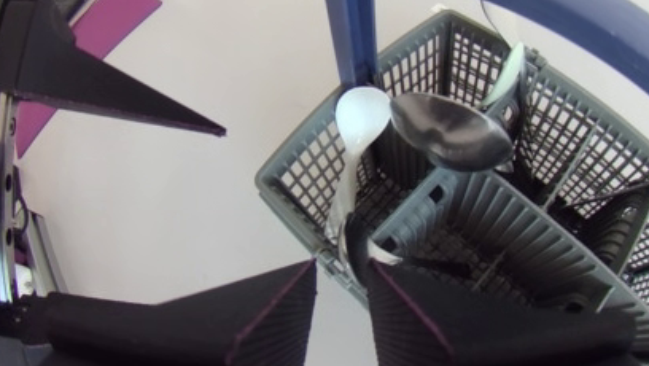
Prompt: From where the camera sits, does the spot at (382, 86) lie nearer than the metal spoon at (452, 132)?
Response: no

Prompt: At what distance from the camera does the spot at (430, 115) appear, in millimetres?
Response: Looks like 100mm.

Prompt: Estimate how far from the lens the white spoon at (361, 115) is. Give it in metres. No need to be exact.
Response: Estimated at 0.18m.

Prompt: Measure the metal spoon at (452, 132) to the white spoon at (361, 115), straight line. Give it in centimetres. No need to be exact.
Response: Estimated: 9cm.

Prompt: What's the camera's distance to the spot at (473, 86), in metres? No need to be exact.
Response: The camera is 0.21m from the spot at (473, 86).

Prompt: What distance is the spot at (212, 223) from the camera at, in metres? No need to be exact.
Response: Close to 0.30m.

